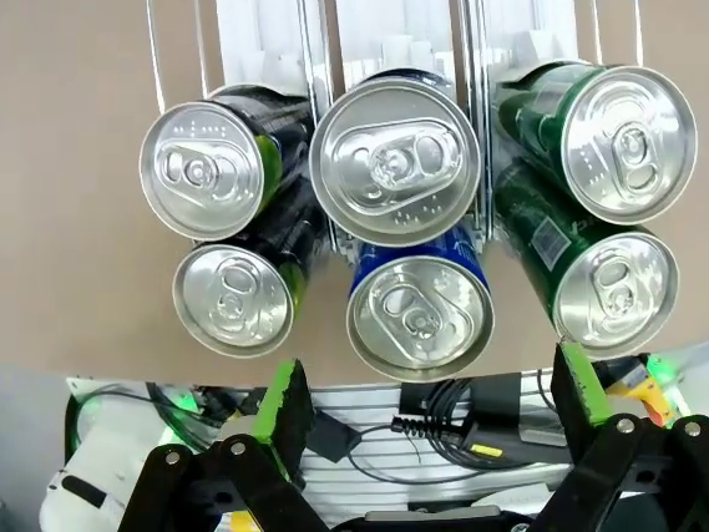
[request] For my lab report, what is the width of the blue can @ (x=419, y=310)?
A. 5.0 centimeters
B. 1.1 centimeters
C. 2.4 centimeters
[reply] A. 5.0 centimeters
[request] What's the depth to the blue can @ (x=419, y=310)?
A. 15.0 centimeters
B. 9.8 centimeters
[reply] A. 15.0 centimeters
